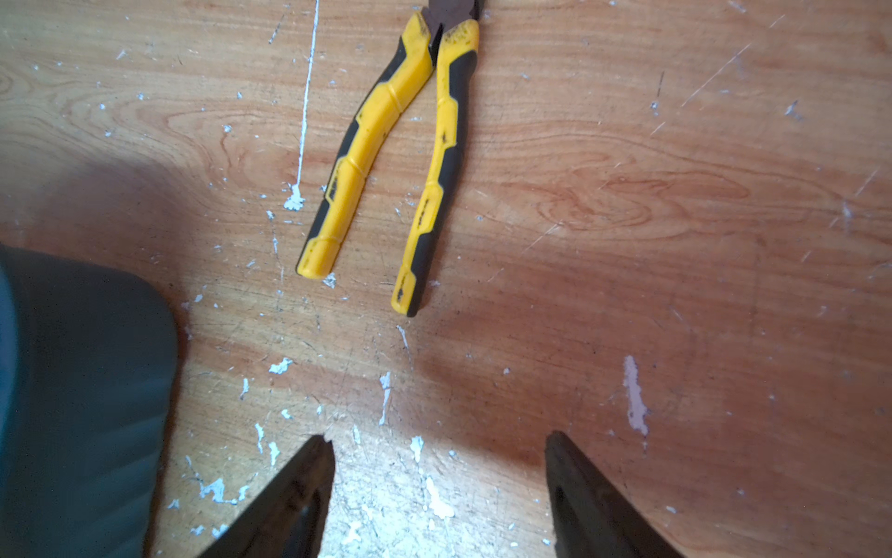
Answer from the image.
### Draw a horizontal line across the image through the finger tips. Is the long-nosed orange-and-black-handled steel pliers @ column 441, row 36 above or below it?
above

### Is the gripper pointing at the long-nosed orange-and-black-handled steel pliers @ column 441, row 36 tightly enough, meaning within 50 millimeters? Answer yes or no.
no

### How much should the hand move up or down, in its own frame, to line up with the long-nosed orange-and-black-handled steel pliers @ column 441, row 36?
114 millimeters up

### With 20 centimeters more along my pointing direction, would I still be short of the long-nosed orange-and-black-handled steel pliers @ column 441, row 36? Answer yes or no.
no

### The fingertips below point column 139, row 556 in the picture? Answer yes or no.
no

